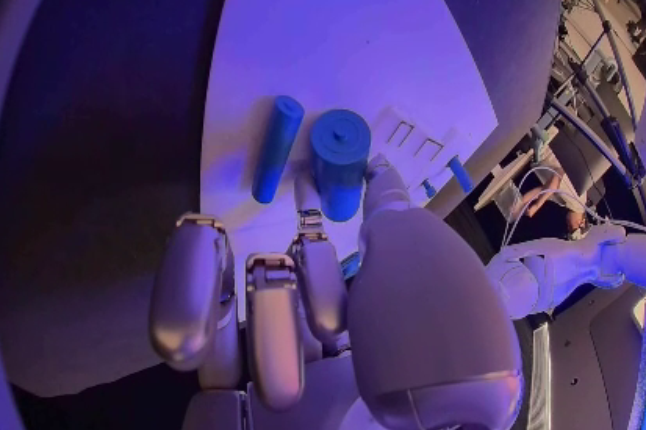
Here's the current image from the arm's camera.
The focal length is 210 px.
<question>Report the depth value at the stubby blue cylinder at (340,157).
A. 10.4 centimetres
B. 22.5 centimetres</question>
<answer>A</answer>
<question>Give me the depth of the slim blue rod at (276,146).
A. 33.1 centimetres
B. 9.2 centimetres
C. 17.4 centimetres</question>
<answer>B</answer>
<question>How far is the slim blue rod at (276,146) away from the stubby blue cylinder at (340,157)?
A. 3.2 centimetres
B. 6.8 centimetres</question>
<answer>A</answer>
